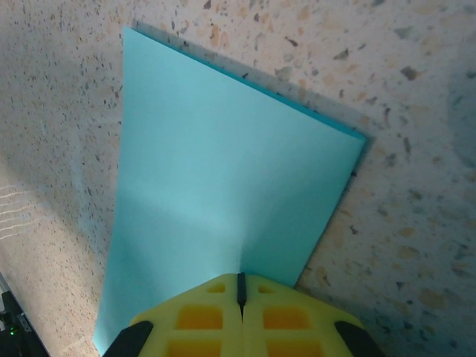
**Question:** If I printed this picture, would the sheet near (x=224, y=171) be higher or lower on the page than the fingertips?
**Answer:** In the picture, the sheet near (x=224, y=171) appears higher than the fingertips.

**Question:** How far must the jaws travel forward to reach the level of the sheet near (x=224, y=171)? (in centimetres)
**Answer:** Something like 1.4 centimetres.

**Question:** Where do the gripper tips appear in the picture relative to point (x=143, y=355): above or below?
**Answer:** In the picture, the gripper tips are above point (x=143, y=355).

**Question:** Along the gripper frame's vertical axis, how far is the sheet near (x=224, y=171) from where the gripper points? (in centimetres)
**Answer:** Move 3.5 centimetres up.

